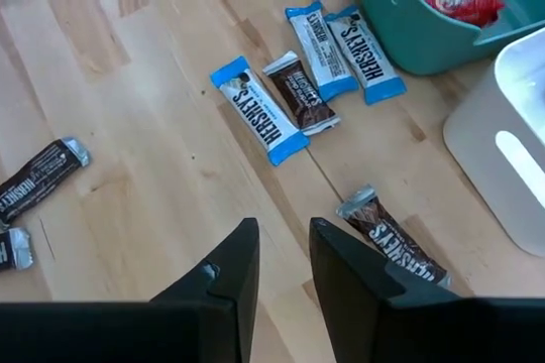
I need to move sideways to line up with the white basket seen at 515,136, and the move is 0.13 m right.
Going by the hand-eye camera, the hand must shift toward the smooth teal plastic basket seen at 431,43 up.
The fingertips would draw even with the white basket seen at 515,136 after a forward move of 0.09 m.
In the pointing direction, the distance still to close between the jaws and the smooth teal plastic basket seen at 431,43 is 0.14 m.
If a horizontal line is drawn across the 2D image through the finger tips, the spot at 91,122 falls above it.
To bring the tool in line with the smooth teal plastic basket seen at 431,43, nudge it right.
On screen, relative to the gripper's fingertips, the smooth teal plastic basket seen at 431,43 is higher.
